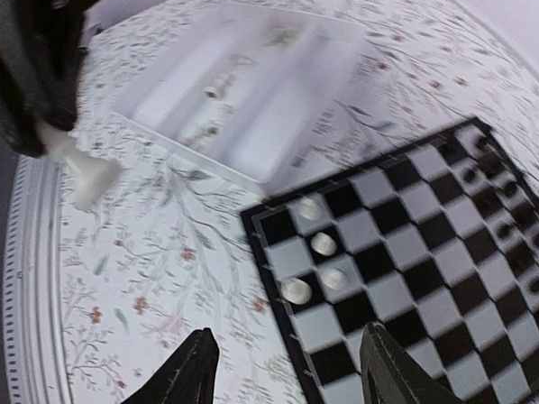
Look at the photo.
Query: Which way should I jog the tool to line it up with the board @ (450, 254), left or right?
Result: Right
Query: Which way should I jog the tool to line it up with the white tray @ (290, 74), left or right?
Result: Right
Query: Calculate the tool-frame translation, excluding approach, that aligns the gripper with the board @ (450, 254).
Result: 14.3 centimeters right; 6.5 centimeters down
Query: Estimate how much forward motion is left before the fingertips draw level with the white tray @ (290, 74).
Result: 34.5 centimeters
